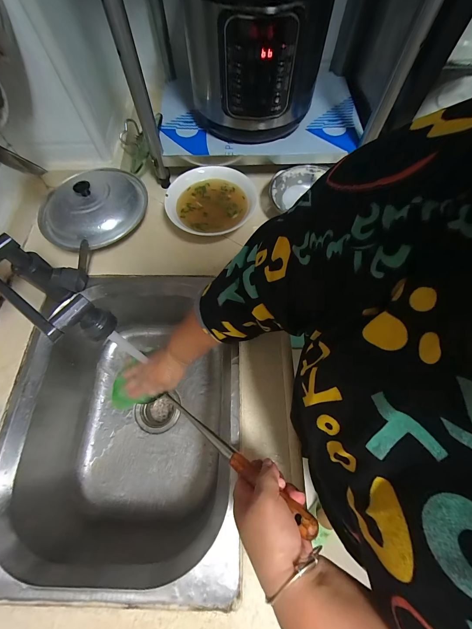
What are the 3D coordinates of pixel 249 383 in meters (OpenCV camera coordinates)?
(0.024, 0.120, 0.459)

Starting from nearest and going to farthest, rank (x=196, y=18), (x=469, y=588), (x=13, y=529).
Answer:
1. (x=469, y=588)
2. (x=13, y=529)
3. (x=196, y=18)

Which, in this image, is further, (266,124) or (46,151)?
(46,151)

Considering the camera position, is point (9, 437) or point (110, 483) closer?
point (9, 437)

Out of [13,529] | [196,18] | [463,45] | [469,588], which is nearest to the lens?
[469,588]

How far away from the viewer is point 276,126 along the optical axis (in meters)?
0.542

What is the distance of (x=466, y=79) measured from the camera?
0.616 meters

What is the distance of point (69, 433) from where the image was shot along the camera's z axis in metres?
0.544

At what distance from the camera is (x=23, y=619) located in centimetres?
34.7

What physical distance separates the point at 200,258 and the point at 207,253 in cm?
1.9

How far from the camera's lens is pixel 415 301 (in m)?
0.157

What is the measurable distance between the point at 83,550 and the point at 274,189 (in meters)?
0.746

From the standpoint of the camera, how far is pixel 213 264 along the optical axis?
545 millimetres

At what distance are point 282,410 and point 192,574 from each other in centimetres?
25.0

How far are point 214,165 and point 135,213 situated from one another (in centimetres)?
21.6

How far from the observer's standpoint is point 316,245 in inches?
8.21

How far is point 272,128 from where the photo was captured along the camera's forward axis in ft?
1.779

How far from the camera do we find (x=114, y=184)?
56.6cm

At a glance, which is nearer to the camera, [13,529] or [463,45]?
[13,529]

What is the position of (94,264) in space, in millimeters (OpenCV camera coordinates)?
(-308, -109, 550)

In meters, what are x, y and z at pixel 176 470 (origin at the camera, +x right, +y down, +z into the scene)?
(-0.133, 0.341, 0.580)

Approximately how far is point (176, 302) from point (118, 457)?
379 mm

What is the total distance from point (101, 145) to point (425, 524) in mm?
803
